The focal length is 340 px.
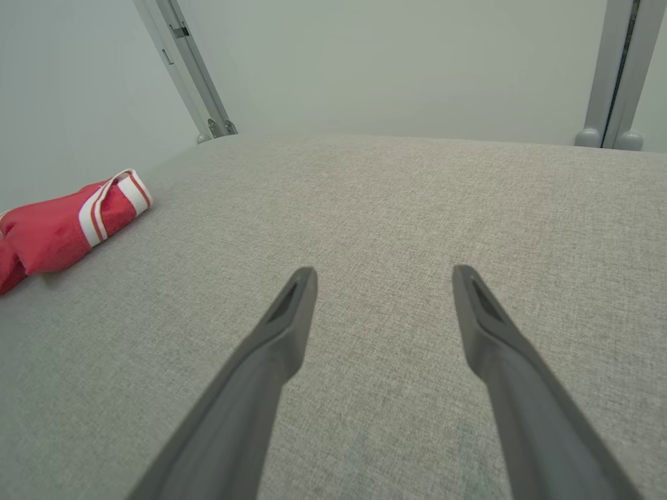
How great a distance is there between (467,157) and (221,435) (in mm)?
340

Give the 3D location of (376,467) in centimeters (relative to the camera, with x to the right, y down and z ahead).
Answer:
(1.9, 9.7, 15.0)

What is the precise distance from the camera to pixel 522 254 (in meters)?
0.211

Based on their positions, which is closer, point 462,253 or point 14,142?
point 462,253

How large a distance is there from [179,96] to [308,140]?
0.656m

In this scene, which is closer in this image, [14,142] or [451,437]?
[451,437]

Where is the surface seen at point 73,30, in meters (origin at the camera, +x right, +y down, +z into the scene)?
(-0.532, -0.450, 0.725)

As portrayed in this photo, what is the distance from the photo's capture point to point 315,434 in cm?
16.8

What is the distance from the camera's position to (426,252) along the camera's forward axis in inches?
9.25

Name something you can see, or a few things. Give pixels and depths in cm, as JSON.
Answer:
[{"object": "garment", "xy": [51, 233], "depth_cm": 33.6}]

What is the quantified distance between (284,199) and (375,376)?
21.0 cm

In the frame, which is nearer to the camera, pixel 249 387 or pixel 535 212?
pixel 249 387

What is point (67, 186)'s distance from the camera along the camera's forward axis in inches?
30.31

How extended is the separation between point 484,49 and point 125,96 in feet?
2.601

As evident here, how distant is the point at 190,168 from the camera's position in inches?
19.20

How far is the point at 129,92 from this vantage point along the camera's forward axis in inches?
33.01

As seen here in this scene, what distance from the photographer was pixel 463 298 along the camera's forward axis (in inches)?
3.69

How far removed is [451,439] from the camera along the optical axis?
0.483 ft
